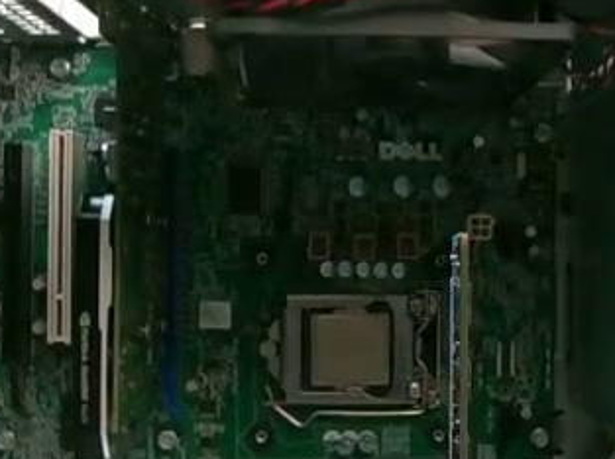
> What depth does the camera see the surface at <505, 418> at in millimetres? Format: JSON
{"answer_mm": 325}
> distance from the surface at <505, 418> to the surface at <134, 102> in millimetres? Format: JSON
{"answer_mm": 196}
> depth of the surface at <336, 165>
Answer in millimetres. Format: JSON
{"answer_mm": 334}
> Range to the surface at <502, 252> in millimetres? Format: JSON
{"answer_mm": 328}
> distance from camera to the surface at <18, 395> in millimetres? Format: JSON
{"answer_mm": 330}
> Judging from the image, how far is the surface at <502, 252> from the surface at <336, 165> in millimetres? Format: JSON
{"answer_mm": 80}
